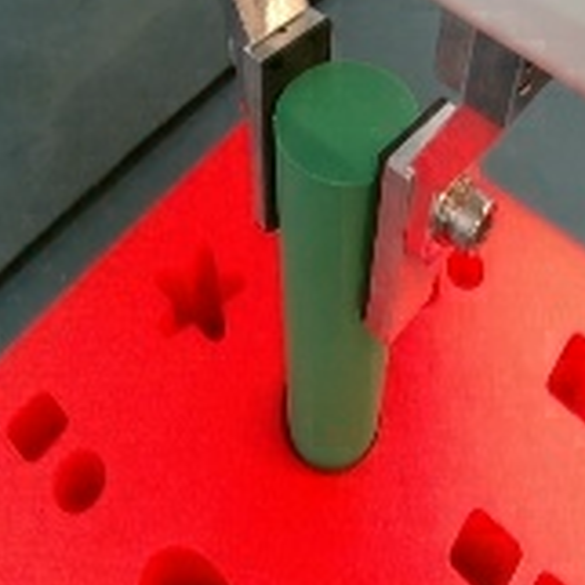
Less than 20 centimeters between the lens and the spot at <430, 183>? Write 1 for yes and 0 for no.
1

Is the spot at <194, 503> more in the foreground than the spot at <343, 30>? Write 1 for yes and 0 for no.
1

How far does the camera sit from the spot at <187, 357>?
21.3 centimeters

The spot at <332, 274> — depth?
13.5 centimeters

